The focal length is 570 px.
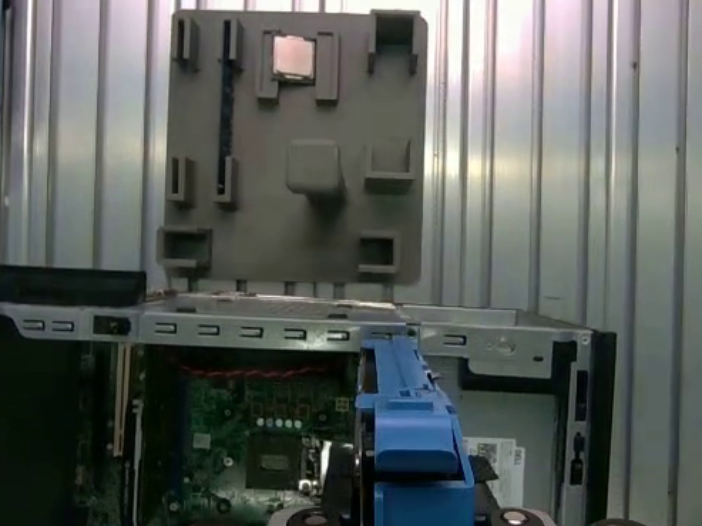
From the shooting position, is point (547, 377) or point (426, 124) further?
point (426, 124)

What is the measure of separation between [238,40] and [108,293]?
0.773 feet

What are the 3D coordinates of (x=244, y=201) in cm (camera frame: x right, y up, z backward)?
(-8.5, 5.0, -45.7)

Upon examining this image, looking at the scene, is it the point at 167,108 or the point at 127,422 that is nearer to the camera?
the point at 127,422

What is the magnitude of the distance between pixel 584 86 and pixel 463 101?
102 millimetres

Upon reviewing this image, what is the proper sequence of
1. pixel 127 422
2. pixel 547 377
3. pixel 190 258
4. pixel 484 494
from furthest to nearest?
pixel 190 258, pixel 127 422, pixel 547 377, pixel 484 494

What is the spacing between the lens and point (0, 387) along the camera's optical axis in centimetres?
32.6

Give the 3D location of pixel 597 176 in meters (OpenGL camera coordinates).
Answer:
(0.204, 0.071, -0.459)

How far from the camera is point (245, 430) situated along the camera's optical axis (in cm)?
44.5

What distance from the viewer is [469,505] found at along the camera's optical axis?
0.120 meters

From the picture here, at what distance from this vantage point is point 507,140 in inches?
18.20

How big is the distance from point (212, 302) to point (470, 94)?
10.54 inches

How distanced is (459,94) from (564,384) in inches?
10.49

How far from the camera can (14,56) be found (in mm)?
473

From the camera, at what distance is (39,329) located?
292 mm

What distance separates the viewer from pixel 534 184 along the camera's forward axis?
46.4 centimetres

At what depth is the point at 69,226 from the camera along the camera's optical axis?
47.2 cm

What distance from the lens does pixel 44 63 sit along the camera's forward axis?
473mm

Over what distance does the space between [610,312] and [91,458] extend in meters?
0.432

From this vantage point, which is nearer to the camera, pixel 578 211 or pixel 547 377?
pixel 547 377

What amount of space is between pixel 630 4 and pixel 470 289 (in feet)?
0.897

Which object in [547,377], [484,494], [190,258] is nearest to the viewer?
[484,494]

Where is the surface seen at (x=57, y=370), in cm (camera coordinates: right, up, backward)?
(-21.1, -7.8, -41.1)
